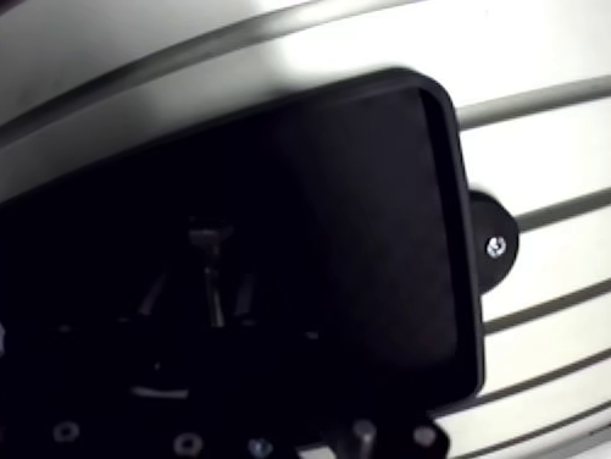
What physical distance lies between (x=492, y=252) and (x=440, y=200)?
3.0cm

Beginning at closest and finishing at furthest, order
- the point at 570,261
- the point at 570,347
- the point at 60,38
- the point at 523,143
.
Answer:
the point at 60,38 < the point at 523,143 < the point at 570,261 < the point at 570,347

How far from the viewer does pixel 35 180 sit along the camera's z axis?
0.546 feet

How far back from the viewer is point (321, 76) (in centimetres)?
15.5

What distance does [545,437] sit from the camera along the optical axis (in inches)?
9.71

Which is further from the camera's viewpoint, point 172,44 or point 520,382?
point 520,382

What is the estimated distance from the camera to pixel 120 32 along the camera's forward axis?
144 mm

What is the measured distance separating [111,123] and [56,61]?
3.3cm

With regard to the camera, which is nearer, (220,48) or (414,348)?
(220,48)

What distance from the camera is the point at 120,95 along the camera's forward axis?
0.15 meters

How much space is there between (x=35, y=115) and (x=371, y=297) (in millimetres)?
155

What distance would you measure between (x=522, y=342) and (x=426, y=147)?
0.383ft

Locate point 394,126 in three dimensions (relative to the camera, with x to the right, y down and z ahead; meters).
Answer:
(0.031, -0.036, 0.158)

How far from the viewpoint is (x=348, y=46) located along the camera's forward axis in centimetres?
15.1

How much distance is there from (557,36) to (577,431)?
0.792ft

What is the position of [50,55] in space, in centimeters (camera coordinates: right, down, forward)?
(-9.3, -6.5, 14.5)

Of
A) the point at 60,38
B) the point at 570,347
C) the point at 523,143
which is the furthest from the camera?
the point at 570,347

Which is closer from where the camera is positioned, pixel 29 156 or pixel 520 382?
pixel 29 156

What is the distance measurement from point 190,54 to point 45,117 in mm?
65

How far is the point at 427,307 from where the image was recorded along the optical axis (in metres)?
0.19

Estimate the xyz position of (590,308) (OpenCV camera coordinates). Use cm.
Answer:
(14.6, 3.9, 20.4)

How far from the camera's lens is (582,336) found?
0.21 metres

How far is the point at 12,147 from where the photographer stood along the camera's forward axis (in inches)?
6.28
